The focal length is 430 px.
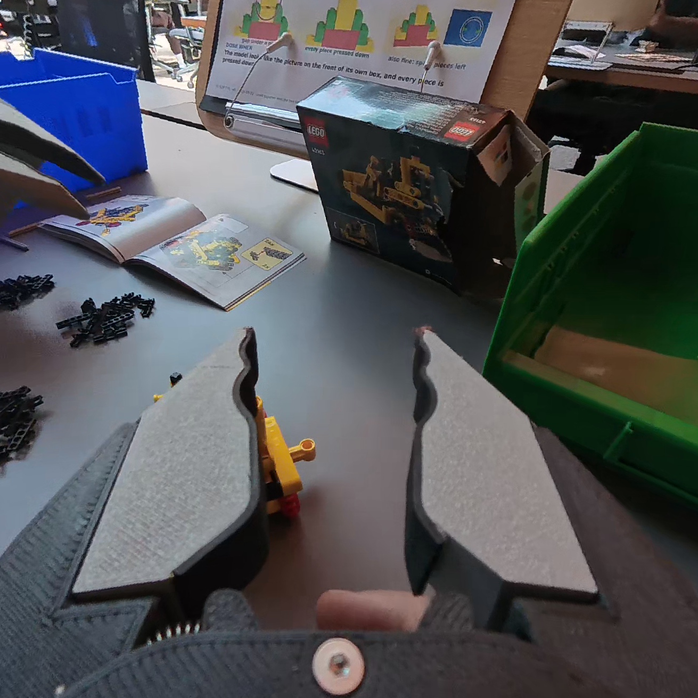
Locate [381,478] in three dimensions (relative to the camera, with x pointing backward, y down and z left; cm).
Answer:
(-20.9, 6.5, -1.5)

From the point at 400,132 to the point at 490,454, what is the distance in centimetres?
24.0

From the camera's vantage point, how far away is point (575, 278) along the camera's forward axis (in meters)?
0.321

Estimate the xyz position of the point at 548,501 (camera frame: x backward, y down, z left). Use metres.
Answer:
(-0.075, 0.027, -0.035)

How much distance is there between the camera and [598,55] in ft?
4.950

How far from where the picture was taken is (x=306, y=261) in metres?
0.375

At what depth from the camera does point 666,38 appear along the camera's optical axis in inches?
63.67

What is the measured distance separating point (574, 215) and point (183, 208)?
332 mm

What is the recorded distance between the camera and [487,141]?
0.255m

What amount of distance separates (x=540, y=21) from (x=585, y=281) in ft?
0.636

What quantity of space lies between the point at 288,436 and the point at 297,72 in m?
0.360

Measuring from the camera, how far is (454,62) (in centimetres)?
35.8

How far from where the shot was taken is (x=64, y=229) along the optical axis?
1.227ft

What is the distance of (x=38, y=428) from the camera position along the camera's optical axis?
222 mm

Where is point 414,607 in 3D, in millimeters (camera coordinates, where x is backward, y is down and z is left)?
(-163, 102, -25)

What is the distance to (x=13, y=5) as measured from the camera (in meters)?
3.370
